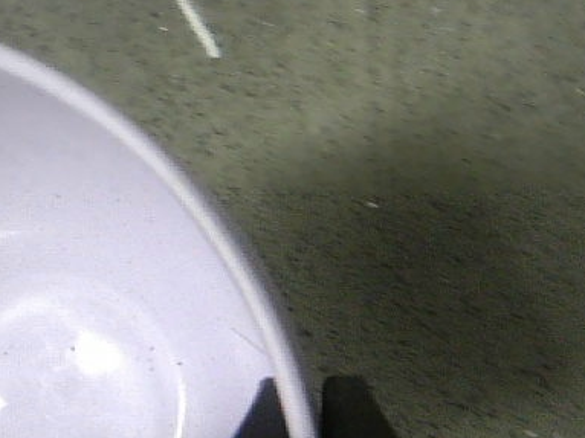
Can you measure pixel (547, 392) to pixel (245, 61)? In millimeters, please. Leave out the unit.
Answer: 229
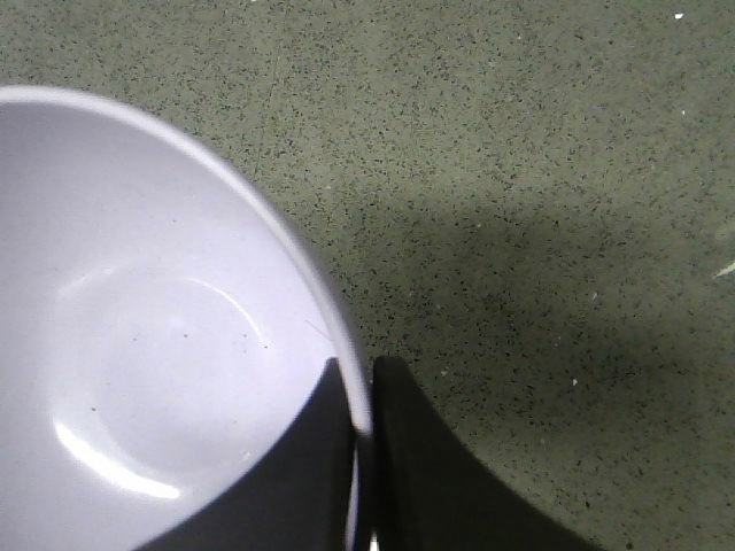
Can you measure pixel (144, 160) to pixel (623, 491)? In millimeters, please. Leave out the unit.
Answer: 293
